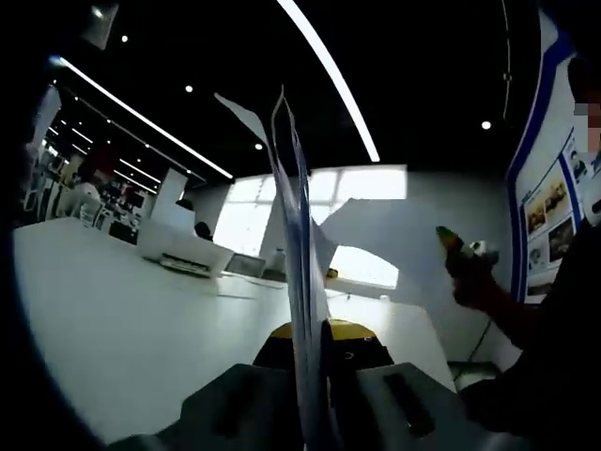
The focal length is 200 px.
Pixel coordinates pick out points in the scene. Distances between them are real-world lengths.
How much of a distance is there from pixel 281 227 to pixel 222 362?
3.216m

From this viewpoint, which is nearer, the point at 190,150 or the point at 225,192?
the point at 190,150

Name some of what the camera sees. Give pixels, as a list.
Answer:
- table [122,319]

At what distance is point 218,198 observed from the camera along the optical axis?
4691 mm

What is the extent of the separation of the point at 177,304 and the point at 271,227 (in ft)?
10.523

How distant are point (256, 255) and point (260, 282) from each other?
93.53 inches

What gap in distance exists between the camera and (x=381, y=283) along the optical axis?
235.8 cm

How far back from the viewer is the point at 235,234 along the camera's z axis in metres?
3.868

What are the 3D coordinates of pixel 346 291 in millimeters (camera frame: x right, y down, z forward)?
(395, 880, 2517)

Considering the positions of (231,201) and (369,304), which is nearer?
(369,304)

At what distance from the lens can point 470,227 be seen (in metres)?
1.939

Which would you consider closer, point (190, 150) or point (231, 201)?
point (190, 150)

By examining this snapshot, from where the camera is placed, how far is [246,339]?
0.256 m

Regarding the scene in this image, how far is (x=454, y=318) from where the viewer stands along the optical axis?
1.690 metres

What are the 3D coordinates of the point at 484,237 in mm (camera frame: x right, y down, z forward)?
(2060, 145, 1799)

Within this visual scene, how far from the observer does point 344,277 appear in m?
2.624

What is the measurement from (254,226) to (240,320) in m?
3.480

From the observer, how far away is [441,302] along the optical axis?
1852 mm
